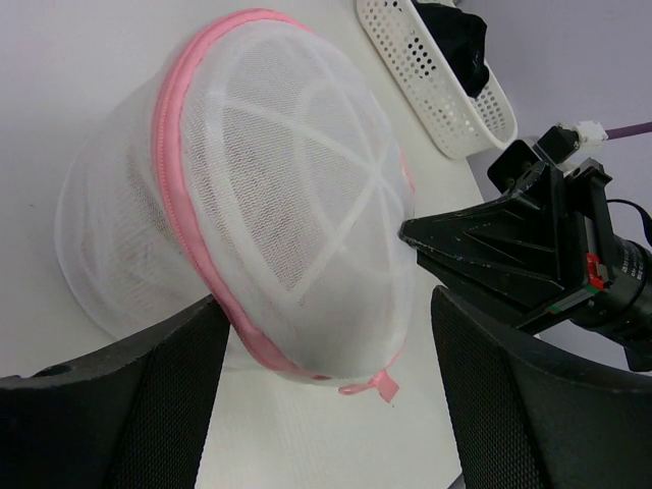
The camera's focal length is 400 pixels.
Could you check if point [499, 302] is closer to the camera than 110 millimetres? no
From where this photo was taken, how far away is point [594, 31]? 640 millimetres
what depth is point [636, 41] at 606 millimetres
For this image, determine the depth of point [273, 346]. 134 millimetres
